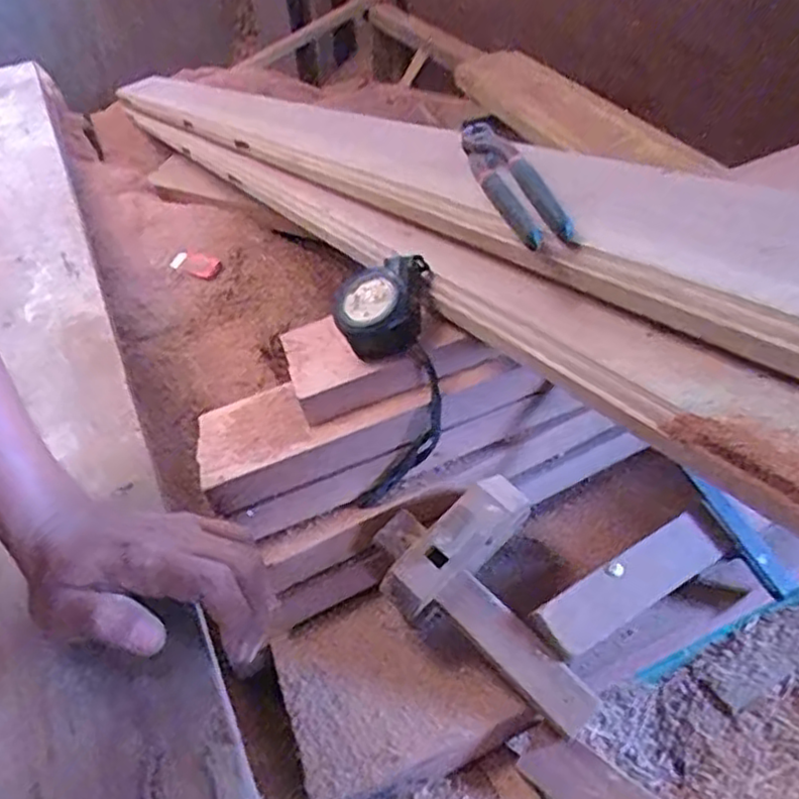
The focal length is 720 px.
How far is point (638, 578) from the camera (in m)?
0.41
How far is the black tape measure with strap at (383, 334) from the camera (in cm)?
48.5
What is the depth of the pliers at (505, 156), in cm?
47.8
